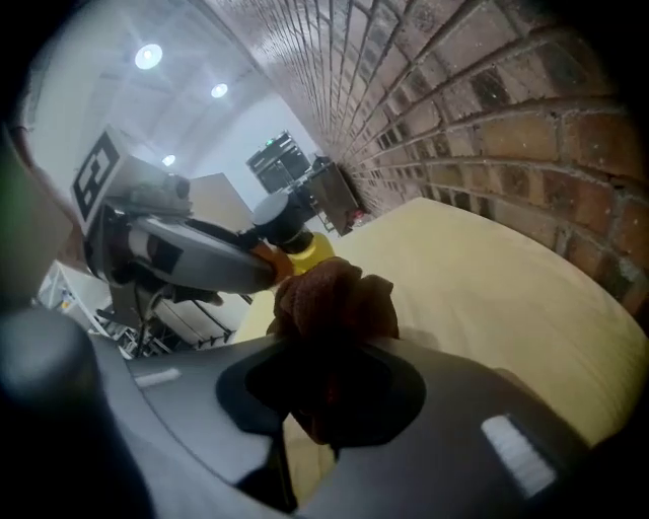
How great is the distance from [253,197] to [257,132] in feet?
7.277

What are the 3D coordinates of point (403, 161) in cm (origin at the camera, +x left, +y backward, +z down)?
(-23.9, -39.9, -27.9)

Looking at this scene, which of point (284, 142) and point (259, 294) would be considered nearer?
point (259, 294)

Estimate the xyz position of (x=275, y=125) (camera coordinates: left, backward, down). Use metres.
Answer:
(1.591, -3.966, -4.112)

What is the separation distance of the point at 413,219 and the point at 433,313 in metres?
0.256

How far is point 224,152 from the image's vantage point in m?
4.177

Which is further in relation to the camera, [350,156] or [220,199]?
[220,199]

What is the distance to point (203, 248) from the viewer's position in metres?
0.073

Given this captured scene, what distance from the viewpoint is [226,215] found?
158.3 centimetres

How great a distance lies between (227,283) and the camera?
8.3cm

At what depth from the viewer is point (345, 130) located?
732 millimetres

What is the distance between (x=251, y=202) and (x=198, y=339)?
451.8 centimetres

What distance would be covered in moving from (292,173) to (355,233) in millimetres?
5152

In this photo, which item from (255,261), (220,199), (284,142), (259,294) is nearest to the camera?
(255,261)

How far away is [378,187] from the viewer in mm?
825

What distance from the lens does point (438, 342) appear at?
0.122 meters

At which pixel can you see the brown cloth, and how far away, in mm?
(340, 295), 94 mm

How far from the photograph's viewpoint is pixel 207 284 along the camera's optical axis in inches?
3.05
